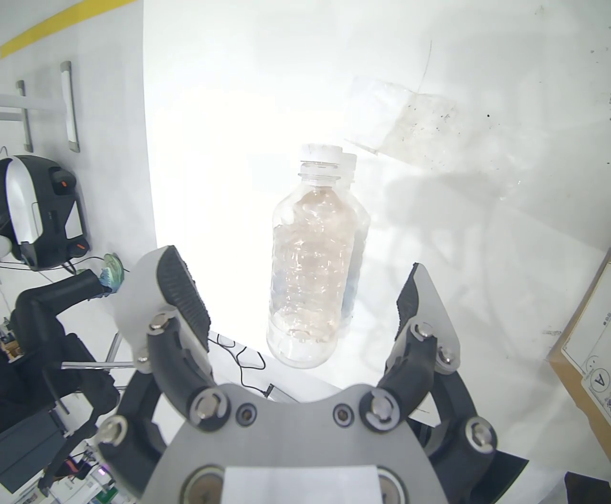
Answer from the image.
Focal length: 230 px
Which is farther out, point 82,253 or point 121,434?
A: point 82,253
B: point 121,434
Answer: A
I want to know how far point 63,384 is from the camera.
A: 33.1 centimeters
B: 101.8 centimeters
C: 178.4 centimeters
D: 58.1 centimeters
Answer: B
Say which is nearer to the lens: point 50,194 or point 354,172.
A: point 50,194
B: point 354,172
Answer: B
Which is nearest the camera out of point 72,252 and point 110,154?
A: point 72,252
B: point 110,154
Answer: B
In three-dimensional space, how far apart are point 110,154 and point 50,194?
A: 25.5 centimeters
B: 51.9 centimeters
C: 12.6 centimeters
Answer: B
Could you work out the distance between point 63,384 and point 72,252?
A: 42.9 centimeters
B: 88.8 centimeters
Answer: B
